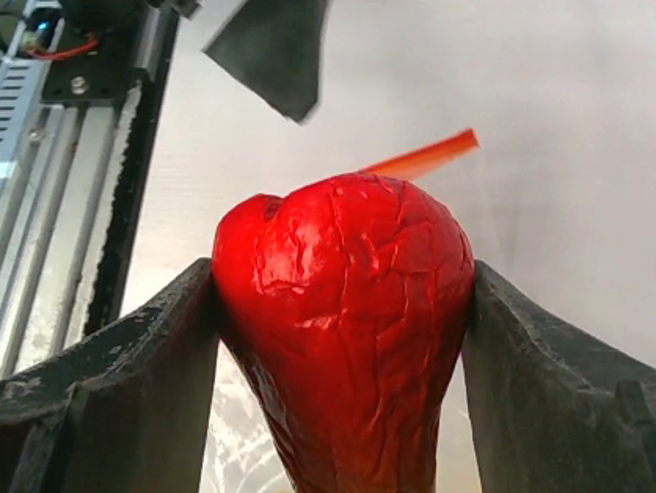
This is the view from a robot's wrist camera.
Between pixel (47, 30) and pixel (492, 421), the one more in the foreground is pixel (492, 421).
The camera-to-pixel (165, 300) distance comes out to 115mm.
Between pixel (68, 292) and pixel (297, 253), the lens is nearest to pixel (297, 253).
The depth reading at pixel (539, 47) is 513mm.
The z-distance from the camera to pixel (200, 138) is 487mm.
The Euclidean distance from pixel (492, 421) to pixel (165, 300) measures 64mm.
